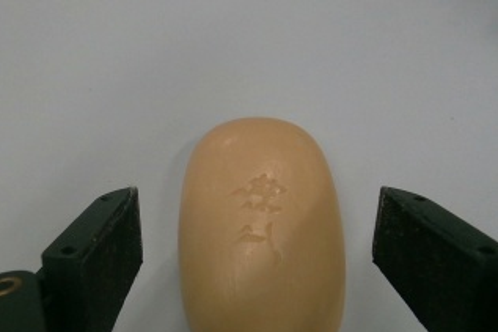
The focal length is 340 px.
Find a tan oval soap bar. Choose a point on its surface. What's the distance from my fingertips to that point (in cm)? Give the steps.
Where the fingertips would meet: pixel (250, 211), depth ≈ 11.4 cm
Tan oval soap bar: pixel (261, 243), depth ≈ 11.2 cm
Ahead = object depth − fingertip depth = 11.2 − 11.4 = -0.2 cm
Right of the fingertips ≈ 0.3 cm
Down from the fingertips ≈ 1.0 cm
Total distance = √(ahead² + right² + down²) = √((-0.2)² + 0.3² + 1.0²) = 1.1 cm
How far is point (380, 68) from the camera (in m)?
0.167
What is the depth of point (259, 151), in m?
0.125
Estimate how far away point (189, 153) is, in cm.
15.3
